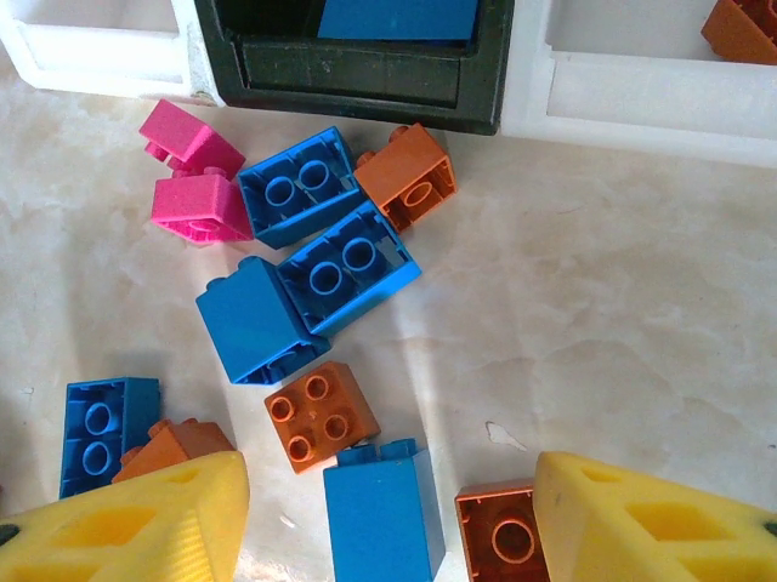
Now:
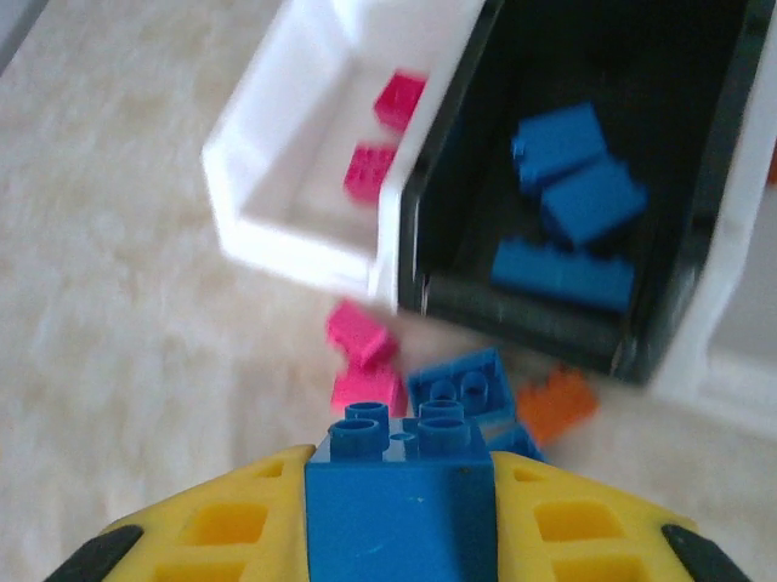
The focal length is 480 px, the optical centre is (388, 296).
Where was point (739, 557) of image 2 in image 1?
[613, 309]
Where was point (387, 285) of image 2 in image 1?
[201, 66]
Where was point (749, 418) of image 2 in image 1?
[607, 135]
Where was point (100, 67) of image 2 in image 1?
out of view
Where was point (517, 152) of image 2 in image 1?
out of view
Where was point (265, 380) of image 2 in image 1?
[100, 227]
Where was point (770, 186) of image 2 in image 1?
out of view
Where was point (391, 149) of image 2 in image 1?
out of view
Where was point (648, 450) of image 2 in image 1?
[517, 218]
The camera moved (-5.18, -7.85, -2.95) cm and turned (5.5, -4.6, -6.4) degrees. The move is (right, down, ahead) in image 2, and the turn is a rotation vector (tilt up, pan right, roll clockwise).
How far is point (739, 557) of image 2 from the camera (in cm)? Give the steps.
Same point in image 1: (613, 309)
Lens distortion: small
Corrected for the turn = (613, 309) rotated by (-5.5, 4.6, 6.4) degrees = (659, 386)
Shift in y = 386 - 557 = -171 px
Pixels from centre = 386 - 296 = 90 px
Depth = (focal length * move down - pixels from centre * move ahead) / shift = (480 * (-7.85) - 90 * (-2.95)) / (-171) = (-3768 - (-265.5)) / (-171) = -3502.5 / (-171) = 20.5 cm
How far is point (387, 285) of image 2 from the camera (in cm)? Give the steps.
Same point in image 1: (201, 66)
Lens distortion: small
Corrected for the turn = (201, 66) rotated by (-5.5, 4.6, 6.4) degrees = (273, 109)
Shift in y = 109 - 285 = -176 px
Pixels from centre = 109 - 296 = -187 px
Depth = (focal length * move down - pixels from centre * move ahead) / shift = (480 * (-7.85) - (-187) * (-2.95)) / (-176) = (-3768 - 551.65) / (-176) = -4319.65 / (-176) = 24.5 cm
